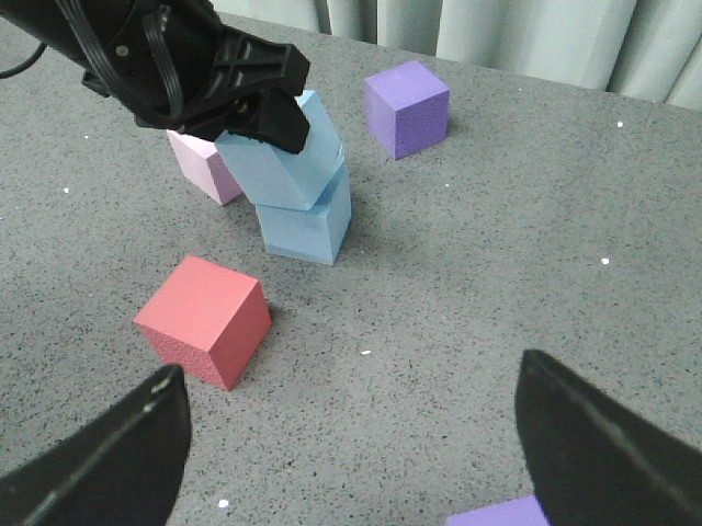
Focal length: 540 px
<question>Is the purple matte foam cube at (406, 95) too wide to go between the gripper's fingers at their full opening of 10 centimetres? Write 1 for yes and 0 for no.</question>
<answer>0</answer>
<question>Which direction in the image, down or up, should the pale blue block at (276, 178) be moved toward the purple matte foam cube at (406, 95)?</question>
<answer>up</answer>
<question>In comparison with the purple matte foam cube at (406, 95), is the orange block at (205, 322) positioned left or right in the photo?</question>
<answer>left</answer>
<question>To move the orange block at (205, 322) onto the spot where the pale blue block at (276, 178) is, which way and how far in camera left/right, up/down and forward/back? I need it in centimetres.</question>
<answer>4.6 centimetres to the right, then 9.6 centimetres up, then 0.7 centimetres forward</answer>
